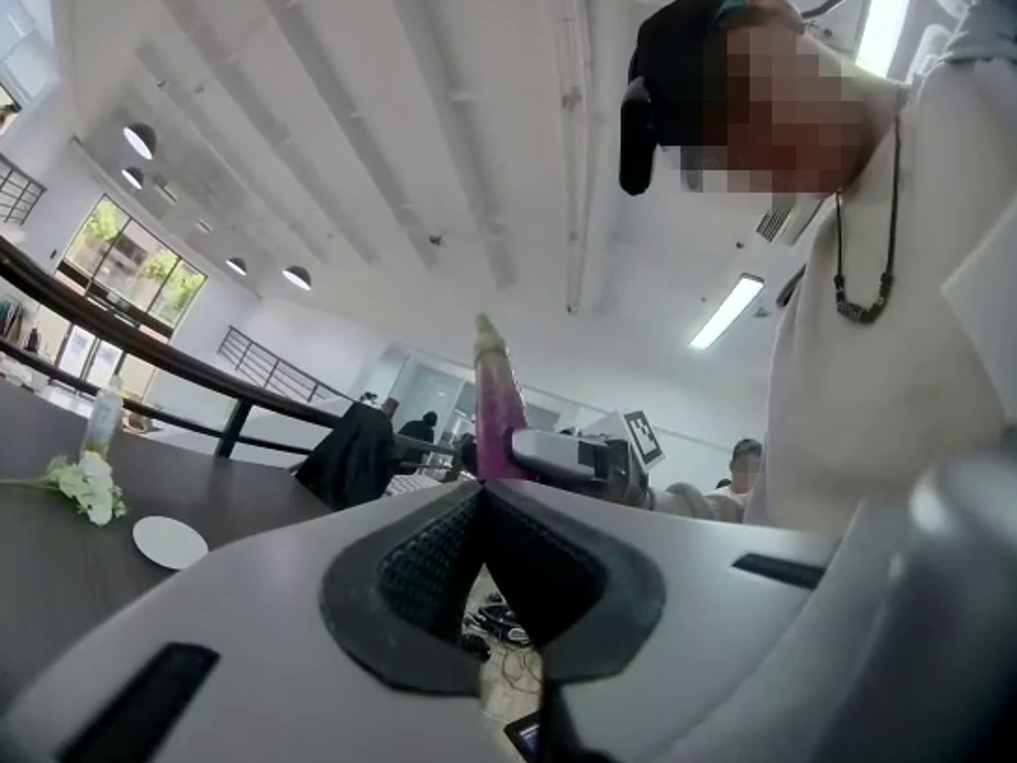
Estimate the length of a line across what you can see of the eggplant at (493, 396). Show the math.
Actual size ≈ 3.6 cm
Edge pixels: (475, 398), (520, 395)
Size in the image = √((520 − 475)² + (398 − 395)²) = 45 px
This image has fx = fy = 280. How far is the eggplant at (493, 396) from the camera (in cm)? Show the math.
Distance from the camera = focal length × actual size ÷ size in the image = 280 × 3.6 ÷ 45 = 22.4 cm
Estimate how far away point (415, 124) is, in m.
2.490
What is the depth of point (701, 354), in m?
3.214
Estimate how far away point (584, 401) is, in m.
3.508
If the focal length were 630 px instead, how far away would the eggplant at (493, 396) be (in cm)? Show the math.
Distance from the camera = focal length × actual size ÷ size in the image = 630 × 3.6 ÷ 45 = 50.4 cm
